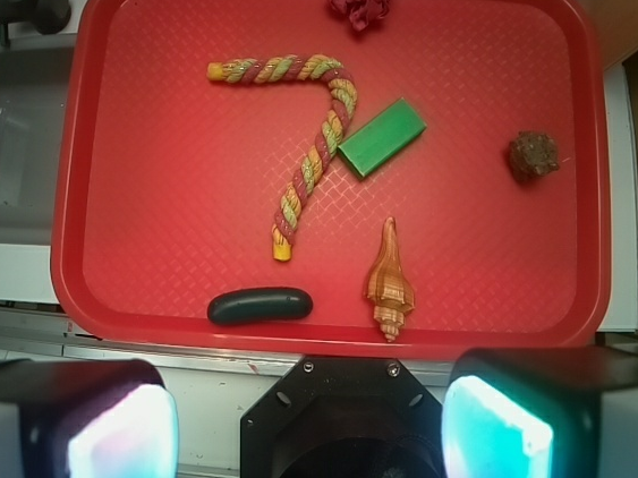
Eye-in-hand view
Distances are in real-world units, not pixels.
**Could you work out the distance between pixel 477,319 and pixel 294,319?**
Pixel 294,319 lies at a distance from pixel 477,319 of about 5.7 inches.

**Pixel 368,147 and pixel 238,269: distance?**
distance from pixel 368,147 to pixel 238,269 is roughly 5.6 inches

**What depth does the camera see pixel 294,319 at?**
In camera coordinates, pixel 294,319 has a depth of 11.5 inches.

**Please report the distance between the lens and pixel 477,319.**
The estimated depth of pixel 477,319 from the camera is 11.7 inches.

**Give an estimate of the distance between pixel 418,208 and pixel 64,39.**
Pixel 418,208 and pixel 64,39 are 14.7 inches apart.

